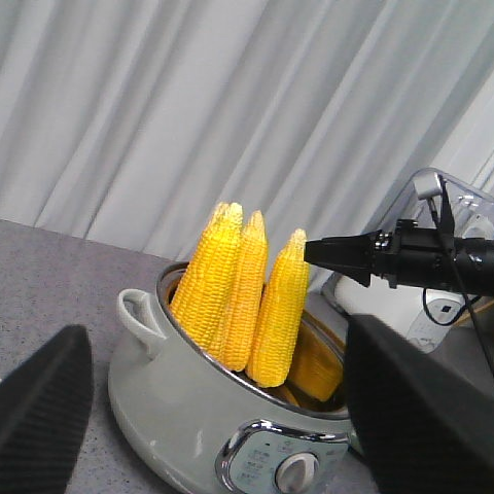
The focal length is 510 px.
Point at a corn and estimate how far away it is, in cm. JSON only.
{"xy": [282, 306], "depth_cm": 56.3}
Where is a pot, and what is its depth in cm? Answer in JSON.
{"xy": [213, 432], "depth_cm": 41.4}
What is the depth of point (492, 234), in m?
1.023
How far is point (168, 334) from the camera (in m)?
0.439
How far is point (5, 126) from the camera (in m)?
0.697
